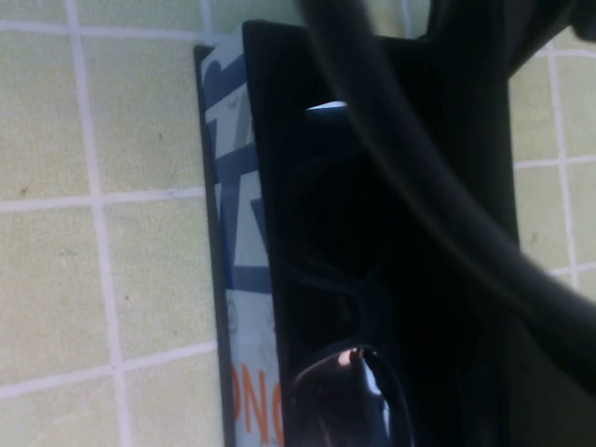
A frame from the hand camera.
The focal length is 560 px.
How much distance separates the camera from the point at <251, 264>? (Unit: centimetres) 15.6 cm
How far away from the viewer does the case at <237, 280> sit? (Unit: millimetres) 167 mm
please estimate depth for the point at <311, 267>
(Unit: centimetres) 16.2 cm
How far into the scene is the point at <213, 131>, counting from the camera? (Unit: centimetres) 17.4 cm
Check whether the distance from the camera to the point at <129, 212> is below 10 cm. No
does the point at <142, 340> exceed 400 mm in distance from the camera No
